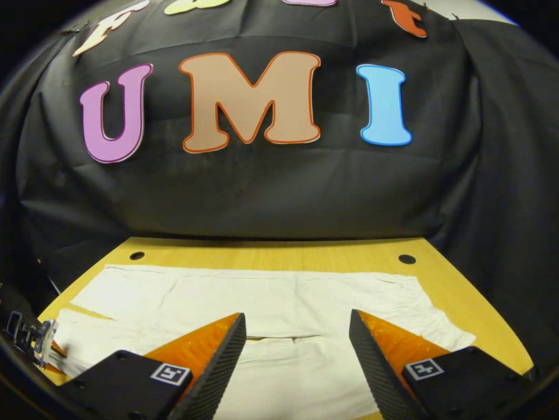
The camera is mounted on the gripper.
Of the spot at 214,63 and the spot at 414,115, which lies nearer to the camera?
The spot at 214,63

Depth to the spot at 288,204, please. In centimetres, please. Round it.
49 cm

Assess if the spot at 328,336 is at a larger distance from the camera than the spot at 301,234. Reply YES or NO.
NO

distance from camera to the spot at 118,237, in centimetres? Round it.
51 cm

